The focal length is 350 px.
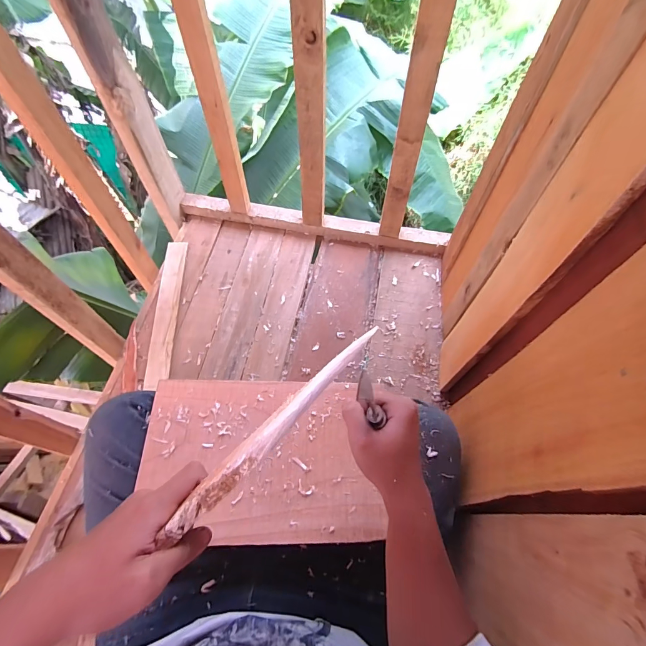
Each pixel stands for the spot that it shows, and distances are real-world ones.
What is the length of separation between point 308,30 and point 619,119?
48.9 cm

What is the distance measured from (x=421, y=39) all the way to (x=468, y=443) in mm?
646

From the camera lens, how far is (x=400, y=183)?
791 mm

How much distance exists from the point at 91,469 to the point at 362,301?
24.41 inches

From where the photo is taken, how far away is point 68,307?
2.096 ft

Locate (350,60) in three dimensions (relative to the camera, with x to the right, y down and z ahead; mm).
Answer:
(129, -1216, 1642)

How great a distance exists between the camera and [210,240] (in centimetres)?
95.1

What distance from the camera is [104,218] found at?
2.259 feet

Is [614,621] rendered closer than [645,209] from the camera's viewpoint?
Yes

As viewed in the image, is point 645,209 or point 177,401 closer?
point 645,209

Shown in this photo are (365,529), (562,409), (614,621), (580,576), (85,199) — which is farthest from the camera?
(85,199)

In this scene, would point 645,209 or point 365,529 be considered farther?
point 365,529

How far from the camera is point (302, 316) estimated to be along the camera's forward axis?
2.778ft

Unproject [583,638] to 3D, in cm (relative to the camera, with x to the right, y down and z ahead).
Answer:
(19.9, 24.2, 27.1)

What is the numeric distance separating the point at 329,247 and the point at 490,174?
434mm

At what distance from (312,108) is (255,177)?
0.996 meters

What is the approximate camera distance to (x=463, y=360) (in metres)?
0.628

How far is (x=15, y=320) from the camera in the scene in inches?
32.57

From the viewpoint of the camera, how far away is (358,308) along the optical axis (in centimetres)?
86.3

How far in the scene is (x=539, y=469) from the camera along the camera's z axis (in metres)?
0.353

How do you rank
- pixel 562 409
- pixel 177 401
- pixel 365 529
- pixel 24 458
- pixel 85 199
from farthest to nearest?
1. pixel 24 458
2. pixel 85 199
3. pixel 177 401
4. pixel 365 529
5. pixel 562 409

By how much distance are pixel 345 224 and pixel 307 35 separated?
1.370ft

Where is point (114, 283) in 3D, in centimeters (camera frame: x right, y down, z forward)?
(-76.7, -14.6, 130.3)
